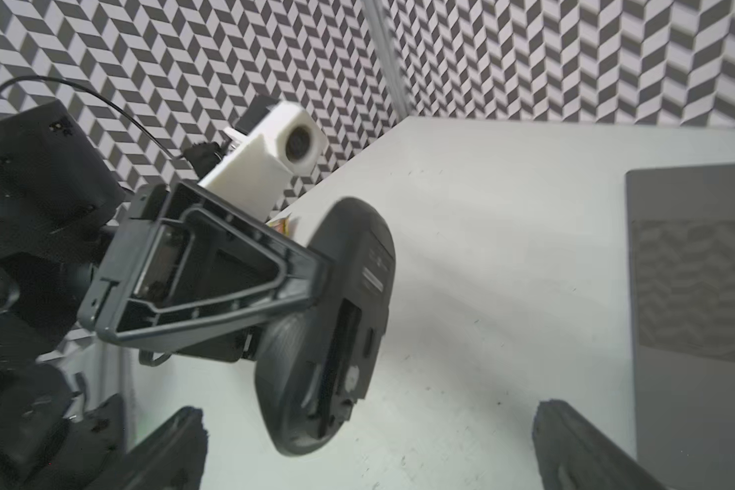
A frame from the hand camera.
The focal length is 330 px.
From the wrist camera, does the grey laptop at pixel (712, 300) show up left or right of the gripper? My answer: right.
What forward distance along the approach axis separates the fingertips from the grey laptop at pixel (712, 300)? 0.12 metres from the fingertips.
